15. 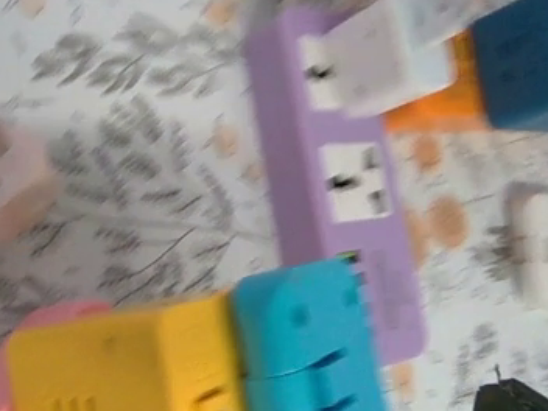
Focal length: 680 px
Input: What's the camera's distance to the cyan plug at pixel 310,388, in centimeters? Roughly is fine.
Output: 17 centimeters.
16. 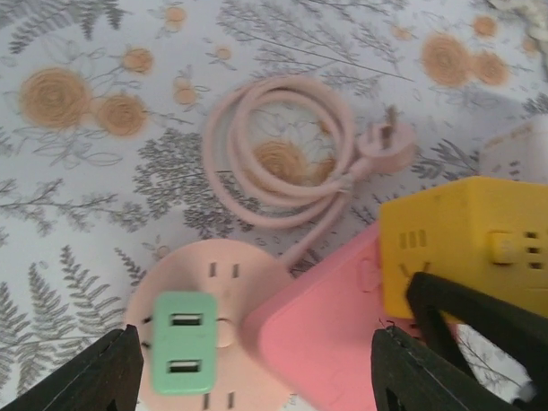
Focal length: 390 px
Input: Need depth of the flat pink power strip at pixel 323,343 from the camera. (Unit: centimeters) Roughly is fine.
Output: 19 centimeters.
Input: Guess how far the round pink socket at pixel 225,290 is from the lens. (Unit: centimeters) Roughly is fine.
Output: 20 centimeters.
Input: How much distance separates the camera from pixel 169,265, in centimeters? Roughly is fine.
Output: 20 centimeters.
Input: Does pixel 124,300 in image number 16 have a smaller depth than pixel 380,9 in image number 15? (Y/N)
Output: Y.
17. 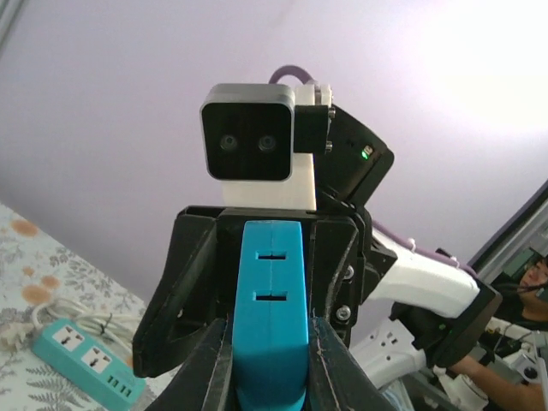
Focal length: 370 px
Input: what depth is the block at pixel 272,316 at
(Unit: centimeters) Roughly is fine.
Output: 8 centimeters.
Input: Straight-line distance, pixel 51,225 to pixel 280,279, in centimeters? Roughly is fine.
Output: 81 centimeters.
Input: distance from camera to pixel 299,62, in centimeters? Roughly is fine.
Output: 67 centimeters.
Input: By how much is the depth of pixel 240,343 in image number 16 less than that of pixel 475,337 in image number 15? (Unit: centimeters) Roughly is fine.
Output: 17 centimeters.
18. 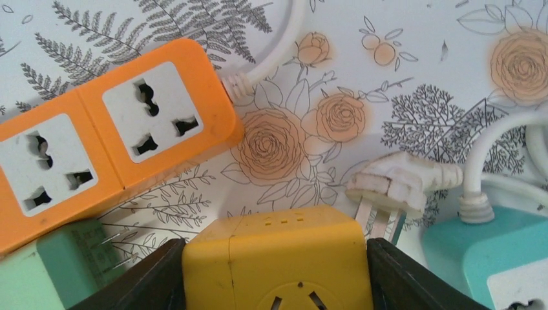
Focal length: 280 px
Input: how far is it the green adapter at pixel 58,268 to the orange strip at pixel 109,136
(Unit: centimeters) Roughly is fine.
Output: 6 centimeters.
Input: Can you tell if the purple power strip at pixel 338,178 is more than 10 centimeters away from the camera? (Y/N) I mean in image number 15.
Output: Y.
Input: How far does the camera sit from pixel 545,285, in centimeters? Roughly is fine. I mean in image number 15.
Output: 39 centimeters.
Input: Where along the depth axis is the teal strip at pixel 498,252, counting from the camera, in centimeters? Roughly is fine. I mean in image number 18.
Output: 11 centimeters.
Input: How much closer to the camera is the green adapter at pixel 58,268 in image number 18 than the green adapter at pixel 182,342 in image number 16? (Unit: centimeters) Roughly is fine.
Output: 6 centimeters.
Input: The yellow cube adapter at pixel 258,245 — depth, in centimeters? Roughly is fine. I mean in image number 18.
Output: 9 centimeters.
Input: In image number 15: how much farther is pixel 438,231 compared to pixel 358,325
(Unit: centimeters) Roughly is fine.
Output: 16 centimeters.
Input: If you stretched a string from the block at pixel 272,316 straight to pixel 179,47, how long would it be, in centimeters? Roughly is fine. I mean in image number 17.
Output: 69 centimeters.
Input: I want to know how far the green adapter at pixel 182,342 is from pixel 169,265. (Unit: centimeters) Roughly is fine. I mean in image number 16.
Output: 4 centimeters.
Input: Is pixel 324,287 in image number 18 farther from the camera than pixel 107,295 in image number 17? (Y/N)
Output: N.
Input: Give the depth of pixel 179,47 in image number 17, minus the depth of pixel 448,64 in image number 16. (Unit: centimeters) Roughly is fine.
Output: 35 centimeters.
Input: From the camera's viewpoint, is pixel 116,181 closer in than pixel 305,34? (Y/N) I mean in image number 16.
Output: Y.
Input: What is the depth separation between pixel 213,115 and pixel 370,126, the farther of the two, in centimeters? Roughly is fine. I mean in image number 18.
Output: 3 centimeters.
